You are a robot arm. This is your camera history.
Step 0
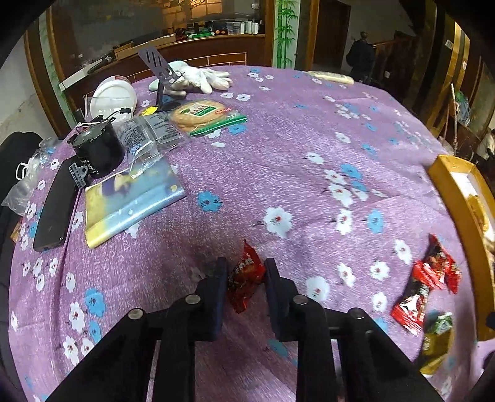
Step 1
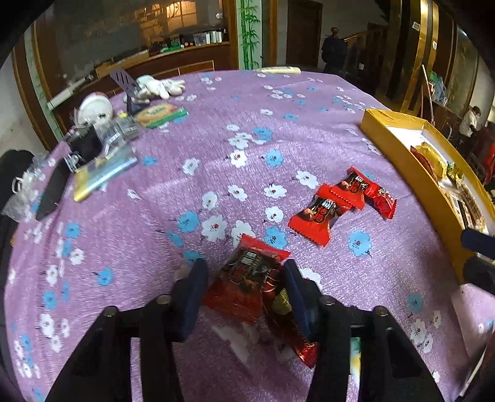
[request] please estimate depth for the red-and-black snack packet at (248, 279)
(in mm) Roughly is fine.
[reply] 111mm
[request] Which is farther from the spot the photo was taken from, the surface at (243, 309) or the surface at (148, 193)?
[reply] the surface at (148, 193)
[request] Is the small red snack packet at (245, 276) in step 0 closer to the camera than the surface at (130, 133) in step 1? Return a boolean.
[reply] true
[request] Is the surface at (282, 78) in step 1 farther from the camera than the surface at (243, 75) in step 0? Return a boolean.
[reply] true
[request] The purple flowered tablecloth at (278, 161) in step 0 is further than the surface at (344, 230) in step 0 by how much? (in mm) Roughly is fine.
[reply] 48mm
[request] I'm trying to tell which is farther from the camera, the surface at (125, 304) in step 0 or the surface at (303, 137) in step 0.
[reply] the surface at (303, 137) in step 0
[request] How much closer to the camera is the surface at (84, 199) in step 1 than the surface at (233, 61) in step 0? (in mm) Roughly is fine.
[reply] 568mm
